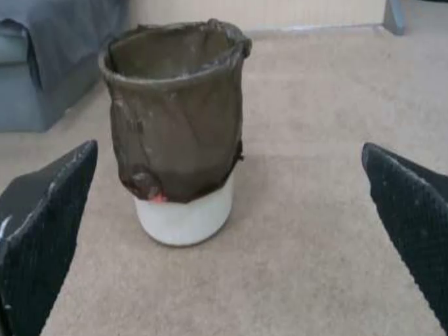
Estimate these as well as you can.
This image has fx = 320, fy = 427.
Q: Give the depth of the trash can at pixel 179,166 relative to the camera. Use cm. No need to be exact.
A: 49
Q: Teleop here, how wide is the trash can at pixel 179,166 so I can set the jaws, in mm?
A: 210
